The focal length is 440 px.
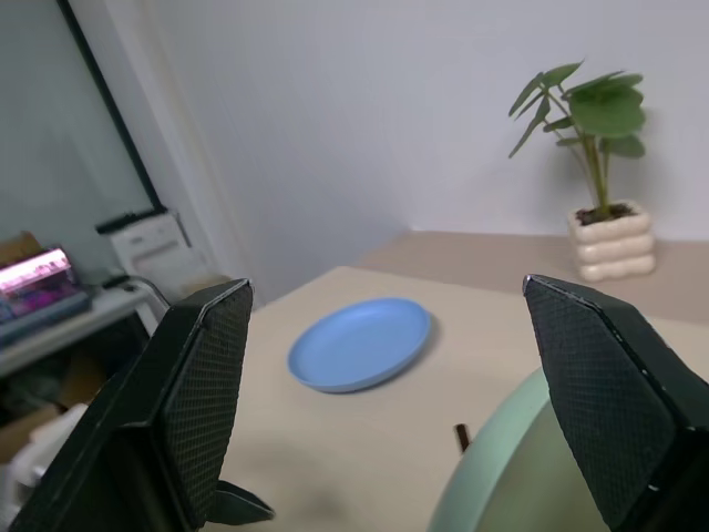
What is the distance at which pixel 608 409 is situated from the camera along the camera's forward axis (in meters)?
0.070

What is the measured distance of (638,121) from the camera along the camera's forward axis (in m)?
0.484

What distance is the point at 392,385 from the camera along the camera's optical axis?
1.605 feet

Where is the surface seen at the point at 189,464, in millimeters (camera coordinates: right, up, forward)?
(-24, -30, 65)

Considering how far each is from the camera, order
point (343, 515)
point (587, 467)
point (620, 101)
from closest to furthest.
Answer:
point (587, 467), point (343, 515), point (620, 101)

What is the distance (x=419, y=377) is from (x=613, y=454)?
43.1 centimetres

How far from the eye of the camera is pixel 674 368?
63 millimetres

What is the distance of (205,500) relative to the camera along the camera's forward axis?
0.070 metres

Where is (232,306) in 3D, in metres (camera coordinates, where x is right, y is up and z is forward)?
(-0.023, -0.008, 0.087)

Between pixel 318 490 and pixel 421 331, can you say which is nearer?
pixel 318 490

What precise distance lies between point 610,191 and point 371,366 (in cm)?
44.0

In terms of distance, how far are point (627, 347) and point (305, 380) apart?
48.7 cm

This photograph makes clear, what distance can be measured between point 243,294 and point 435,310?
545mm

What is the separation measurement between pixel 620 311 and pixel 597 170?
57.2 cm

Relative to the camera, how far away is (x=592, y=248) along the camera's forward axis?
21.85 inches

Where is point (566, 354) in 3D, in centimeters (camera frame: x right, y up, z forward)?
(4.2, -1.7, 8.4)

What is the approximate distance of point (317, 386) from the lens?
1.645ft

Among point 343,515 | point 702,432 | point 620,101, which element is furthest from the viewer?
point 620,101

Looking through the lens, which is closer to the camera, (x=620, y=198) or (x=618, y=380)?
(x=618, y=380)

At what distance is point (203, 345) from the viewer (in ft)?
0.230

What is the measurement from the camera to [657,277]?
1.740 ft

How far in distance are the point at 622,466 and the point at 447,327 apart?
508 millimetres

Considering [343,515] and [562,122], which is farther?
[562,122]
